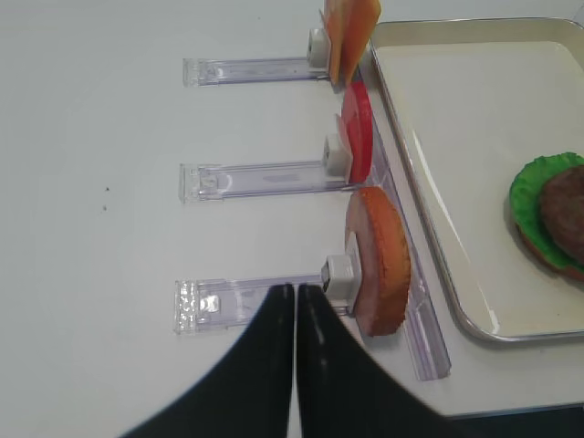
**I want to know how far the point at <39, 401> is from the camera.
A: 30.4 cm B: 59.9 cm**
A

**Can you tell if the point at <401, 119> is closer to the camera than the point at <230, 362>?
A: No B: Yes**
A

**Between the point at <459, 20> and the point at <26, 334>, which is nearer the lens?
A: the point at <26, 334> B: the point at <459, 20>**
A

